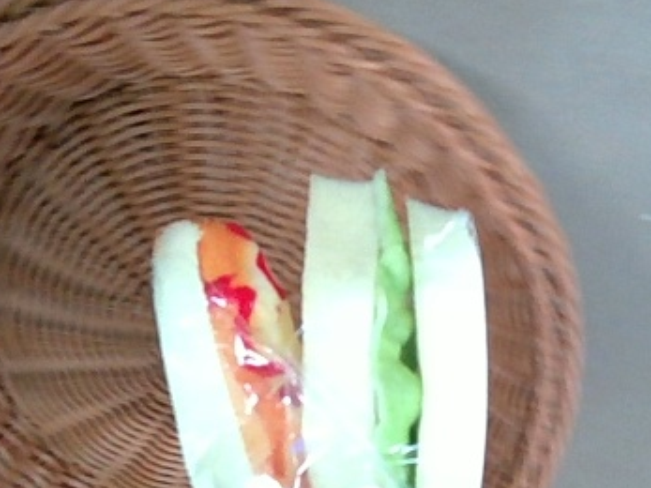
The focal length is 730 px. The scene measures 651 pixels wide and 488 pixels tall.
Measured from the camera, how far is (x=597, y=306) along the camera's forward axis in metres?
0.319

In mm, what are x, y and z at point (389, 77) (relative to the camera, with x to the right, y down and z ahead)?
(22, -54, 245)

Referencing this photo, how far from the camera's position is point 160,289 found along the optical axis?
125 mm

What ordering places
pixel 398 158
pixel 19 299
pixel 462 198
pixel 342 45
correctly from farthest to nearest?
pixel 19 299 → pixel 398 158 → pixel 462 198 → pixel 342 45

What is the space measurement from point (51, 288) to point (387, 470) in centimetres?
25.4

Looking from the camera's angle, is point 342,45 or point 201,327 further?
point 342,45

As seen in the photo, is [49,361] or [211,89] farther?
[49,361]

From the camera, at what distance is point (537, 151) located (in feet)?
0.991

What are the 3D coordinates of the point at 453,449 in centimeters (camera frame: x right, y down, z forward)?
(2.0, 3.2, 11.0)

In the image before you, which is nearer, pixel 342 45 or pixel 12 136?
pixel 342 45

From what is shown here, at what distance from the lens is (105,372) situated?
340 mm

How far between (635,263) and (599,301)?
0.023 meters

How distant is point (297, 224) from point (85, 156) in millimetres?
88

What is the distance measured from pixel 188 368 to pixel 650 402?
0.929ft

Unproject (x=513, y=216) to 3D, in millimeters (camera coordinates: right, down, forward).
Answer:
(66, -10, 253)

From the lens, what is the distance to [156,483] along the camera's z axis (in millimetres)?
357

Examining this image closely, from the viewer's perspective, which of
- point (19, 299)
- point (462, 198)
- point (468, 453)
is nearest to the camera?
point (468, 453)

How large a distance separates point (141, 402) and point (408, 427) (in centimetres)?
25.3

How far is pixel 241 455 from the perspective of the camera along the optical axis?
0.114 metres

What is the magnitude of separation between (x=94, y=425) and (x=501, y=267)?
0.204 m

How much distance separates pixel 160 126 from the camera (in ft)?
0.997

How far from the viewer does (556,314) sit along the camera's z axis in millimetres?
263

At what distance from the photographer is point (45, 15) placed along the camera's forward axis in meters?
0.258
